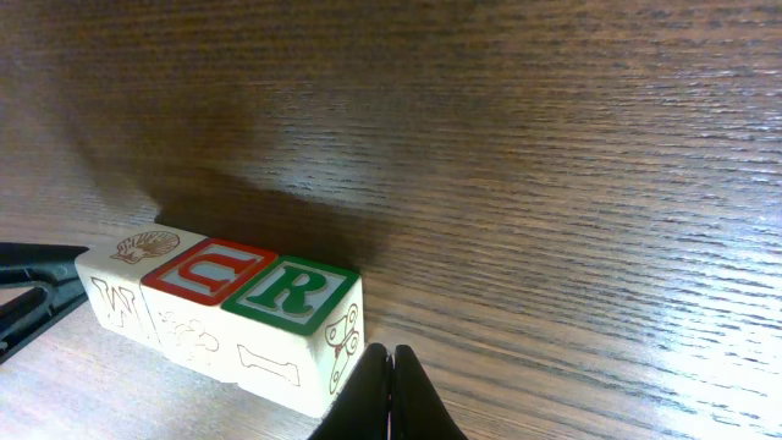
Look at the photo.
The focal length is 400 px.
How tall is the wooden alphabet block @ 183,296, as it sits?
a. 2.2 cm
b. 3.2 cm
b

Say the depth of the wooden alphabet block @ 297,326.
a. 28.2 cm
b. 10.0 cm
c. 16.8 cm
b

